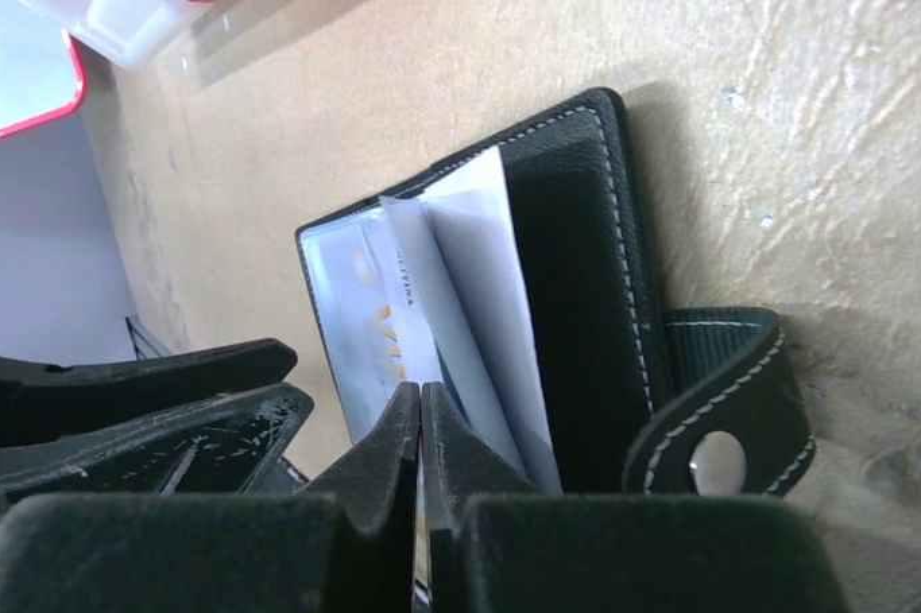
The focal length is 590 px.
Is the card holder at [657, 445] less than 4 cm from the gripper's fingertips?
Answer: no
